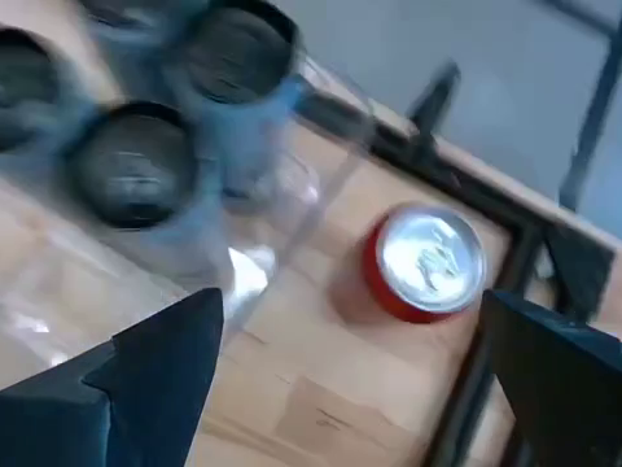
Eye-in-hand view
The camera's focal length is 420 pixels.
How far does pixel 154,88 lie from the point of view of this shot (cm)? 20.6
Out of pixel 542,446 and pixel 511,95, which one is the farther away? pixel 511,95
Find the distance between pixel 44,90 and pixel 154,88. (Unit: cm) 5.4
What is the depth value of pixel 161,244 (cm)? 17.6
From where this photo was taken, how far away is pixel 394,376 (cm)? 31.4
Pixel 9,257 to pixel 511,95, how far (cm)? 152.3
